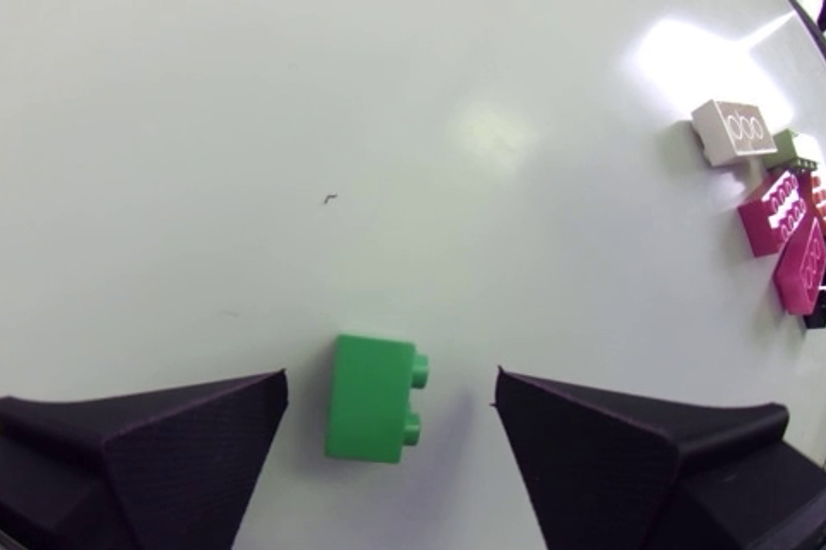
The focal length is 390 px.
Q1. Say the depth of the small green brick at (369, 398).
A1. 9.1 cm, roughly.

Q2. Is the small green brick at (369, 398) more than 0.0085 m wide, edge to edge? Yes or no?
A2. Yes.

